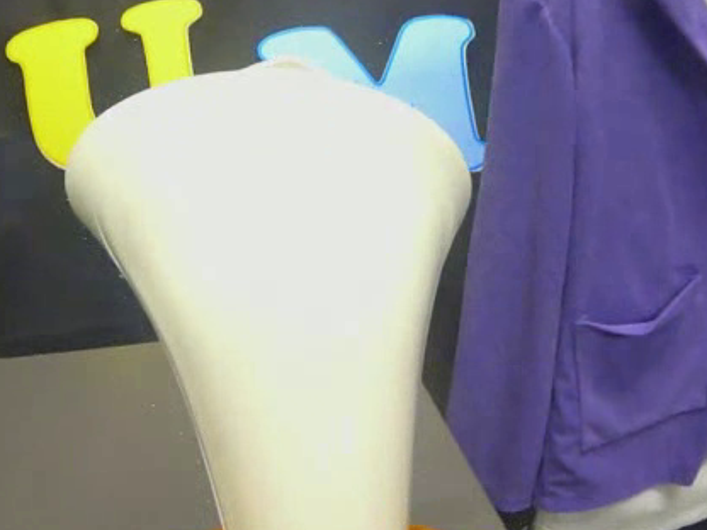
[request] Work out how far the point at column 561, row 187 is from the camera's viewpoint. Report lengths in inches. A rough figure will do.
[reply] 15 in.
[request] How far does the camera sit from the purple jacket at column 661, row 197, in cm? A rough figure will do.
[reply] 37 cm.
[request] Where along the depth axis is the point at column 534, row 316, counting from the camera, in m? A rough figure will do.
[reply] 0.41 m.
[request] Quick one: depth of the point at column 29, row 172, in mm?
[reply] 743 mm.
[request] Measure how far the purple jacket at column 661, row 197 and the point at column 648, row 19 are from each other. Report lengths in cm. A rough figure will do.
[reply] 15 cm.
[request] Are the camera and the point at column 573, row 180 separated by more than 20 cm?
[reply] Yes.
